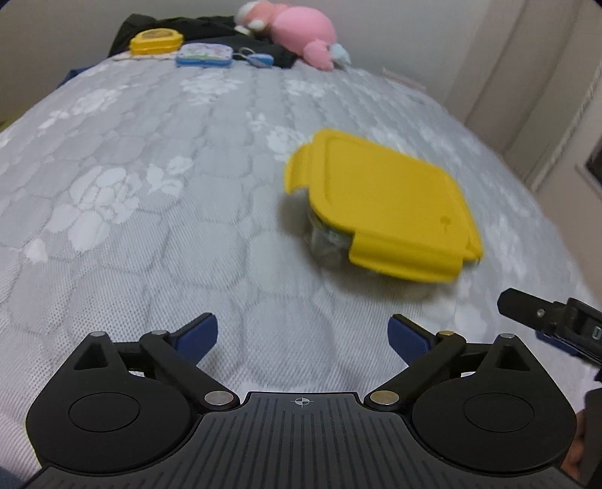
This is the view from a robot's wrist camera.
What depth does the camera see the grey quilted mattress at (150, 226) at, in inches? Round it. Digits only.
9
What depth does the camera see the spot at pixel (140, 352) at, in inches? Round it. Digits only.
3
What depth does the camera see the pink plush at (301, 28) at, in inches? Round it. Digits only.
31
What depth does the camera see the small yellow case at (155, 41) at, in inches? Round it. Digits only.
22
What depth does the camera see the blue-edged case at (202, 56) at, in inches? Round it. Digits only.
23
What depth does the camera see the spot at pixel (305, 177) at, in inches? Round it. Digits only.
10
